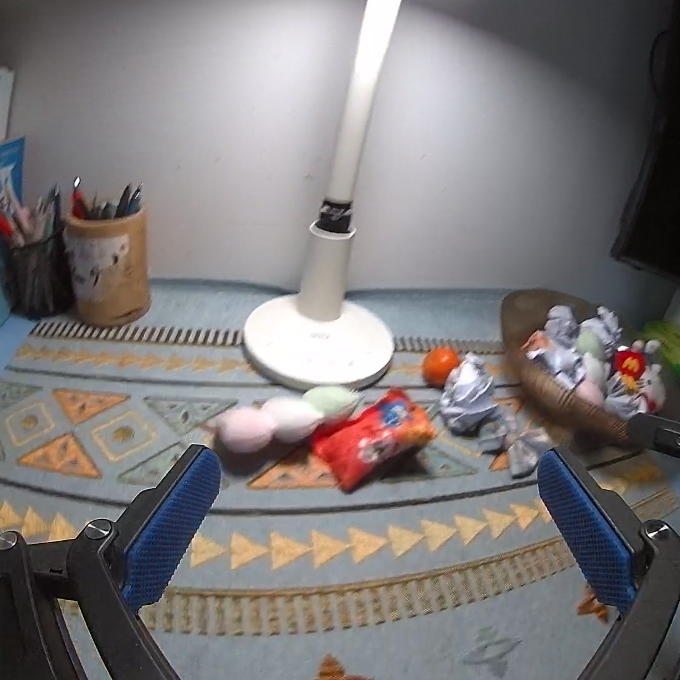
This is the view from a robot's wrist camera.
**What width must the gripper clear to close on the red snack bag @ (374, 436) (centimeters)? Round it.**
5 cm

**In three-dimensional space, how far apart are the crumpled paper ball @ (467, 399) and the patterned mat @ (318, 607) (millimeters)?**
206 mm

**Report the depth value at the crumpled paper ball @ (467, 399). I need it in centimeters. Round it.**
32 cm

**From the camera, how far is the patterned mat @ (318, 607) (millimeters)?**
183 mm

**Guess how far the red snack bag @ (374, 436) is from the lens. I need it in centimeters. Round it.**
27 cm

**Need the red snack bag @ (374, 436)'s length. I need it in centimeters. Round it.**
8 cm

